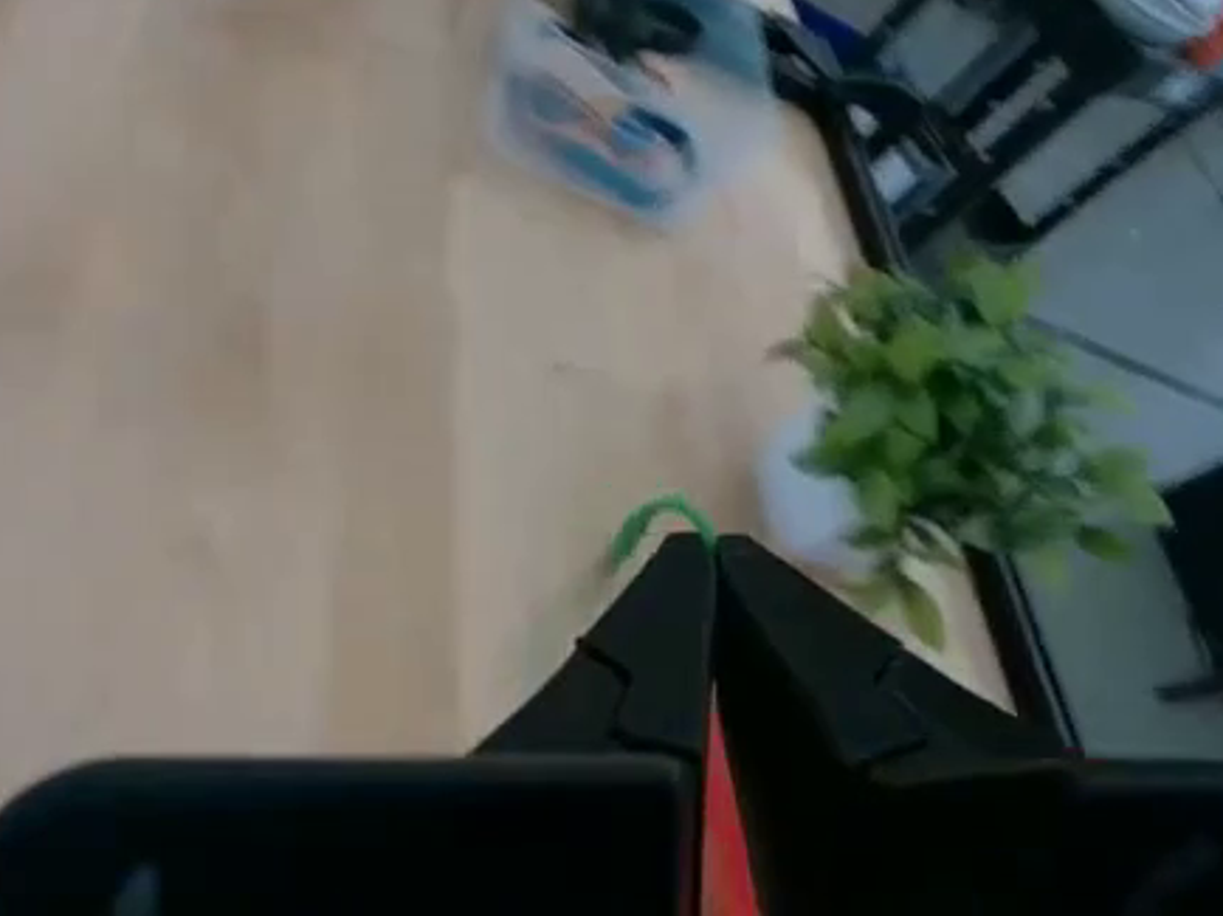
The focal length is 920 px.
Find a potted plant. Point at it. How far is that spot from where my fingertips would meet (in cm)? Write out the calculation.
Where the fingertips would meet: at (706, 570), depth ≈ 10.9 cm
Potted plant: at (939, 460), depth ≈ 35.2 cm
Forward = object depth - fingertip depth = 35.2 - 10.9 = 24.3 cm
Right of the fingertips ≈ 11.4 cm
Down from the fingertips ≈ -0.1 cm
Straight-line distance = √(forward² + right² + down²) = √(24.3² + 11.4² + (-0.1)²) = 26.8 cm
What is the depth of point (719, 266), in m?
0.517
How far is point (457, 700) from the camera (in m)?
0.303
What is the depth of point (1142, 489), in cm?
34.1
